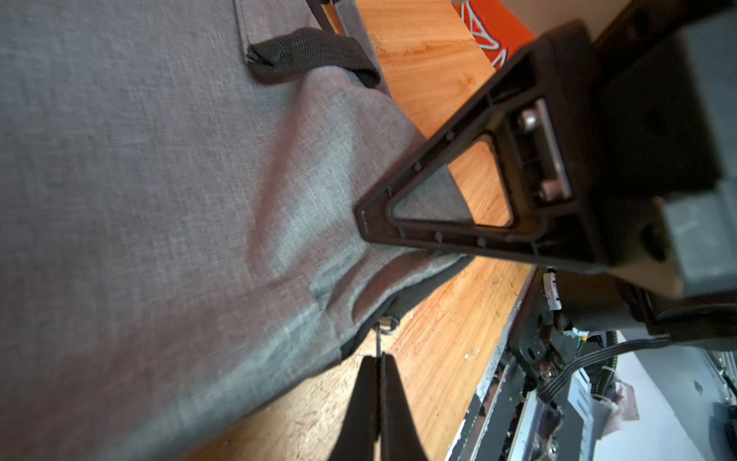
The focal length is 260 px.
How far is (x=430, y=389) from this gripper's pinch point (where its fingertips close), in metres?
0.095

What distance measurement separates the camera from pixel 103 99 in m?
0.107

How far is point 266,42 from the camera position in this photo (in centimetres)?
14.4

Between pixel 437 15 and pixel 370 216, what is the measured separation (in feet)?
1.225

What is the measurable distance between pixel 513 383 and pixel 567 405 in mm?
62

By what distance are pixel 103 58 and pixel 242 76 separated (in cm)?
5.6

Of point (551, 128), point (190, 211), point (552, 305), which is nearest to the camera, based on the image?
point (551, 128)

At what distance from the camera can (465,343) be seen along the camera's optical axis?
195 millimetres

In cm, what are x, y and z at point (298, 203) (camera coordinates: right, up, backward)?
(-3.2, 0.9, -11.4)

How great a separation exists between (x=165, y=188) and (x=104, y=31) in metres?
0.077

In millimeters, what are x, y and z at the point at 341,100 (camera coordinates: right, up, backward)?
(-15, 58, -129)

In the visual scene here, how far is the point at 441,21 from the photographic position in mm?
357

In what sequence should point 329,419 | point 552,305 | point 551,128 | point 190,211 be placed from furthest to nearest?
point 552,305 > point 329,419 > point 190,211 > point 551,128

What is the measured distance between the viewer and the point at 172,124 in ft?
0.380

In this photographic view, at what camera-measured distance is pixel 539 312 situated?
0.242 meters

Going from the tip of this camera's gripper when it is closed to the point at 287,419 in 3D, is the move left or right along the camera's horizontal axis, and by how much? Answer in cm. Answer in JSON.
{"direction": "left", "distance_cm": 3.9}

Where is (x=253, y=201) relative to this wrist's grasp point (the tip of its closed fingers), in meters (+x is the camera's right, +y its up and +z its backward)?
(-0.053, 0.060, -0.022)

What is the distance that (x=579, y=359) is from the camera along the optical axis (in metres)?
0.237

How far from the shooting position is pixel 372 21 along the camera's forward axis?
0.893 feet

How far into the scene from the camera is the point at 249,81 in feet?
0.476

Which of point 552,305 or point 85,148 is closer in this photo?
point 85,148

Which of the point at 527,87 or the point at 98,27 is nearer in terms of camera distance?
the point at 527,87

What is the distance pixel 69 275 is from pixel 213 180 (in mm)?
54

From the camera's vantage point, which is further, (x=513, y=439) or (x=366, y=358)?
(x=513, y=439)

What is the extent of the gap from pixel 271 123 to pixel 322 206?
58 millimetres

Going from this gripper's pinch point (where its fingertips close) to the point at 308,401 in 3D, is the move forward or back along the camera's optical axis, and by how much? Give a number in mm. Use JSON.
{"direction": "forward", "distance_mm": 33}

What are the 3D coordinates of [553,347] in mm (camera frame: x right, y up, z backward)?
(164, -103, -231)
